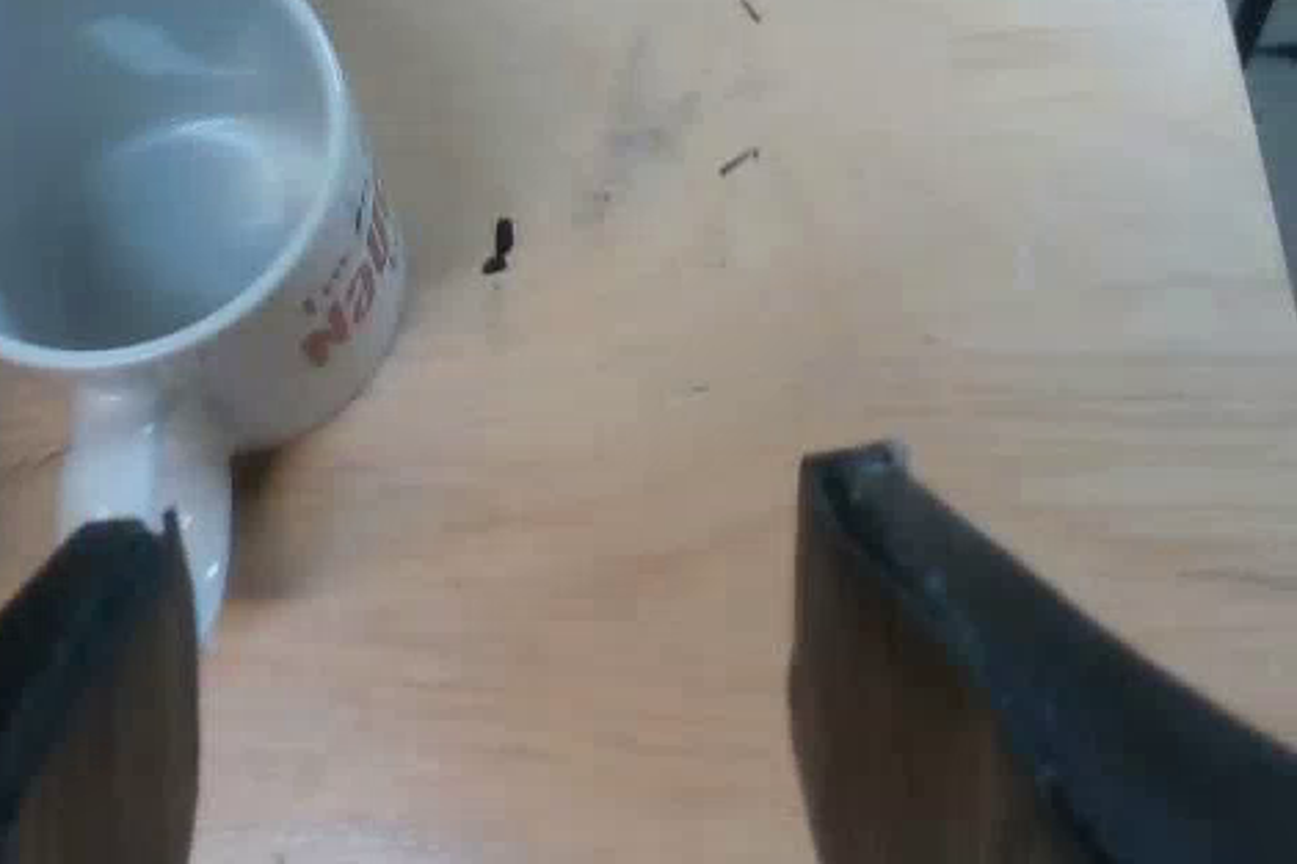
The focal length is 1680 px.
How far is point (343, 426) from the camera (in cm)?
36.2
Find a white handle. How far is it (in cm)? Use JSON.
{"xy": [144, 451], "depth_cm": 28.2}
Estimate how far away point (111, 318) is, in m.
0.366
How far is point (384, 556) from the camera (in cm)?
35.3
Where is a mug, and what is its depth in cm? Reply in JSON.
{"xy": [131, 200], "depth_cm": 37.3}
